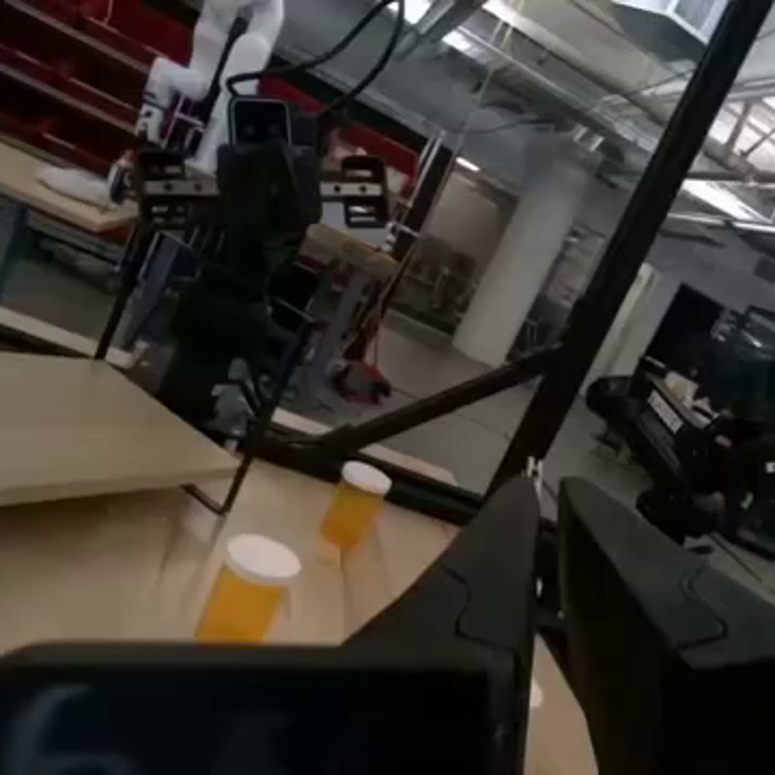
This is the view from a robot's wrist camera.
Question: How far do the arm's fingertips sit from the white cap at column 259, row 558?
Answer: 34.9 centimeters

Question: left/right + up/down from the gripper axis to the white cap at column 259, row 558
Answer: left: 14.9 centimeters and down: 17.8 centimeters

